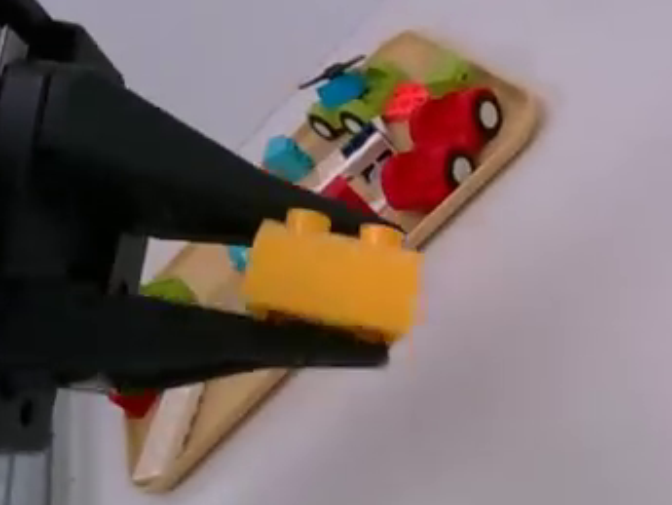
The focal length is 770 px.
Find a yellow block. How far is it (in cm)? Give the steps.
Position in the image: (312, 275)
Endpoints: (323, 324), (341, 237)
Apparent size = sqrt((341 - 323)**2 + (324 - 237)**2) = 89 px
True size ~ 1.8 cm
Depth = focal length * true size / apparent size = 770 * 1.8 / 89 = 15.6 cm
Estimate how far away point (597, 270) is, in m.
0.38
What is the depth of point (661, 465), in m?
0.30
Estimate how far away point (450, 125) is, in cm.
49.0
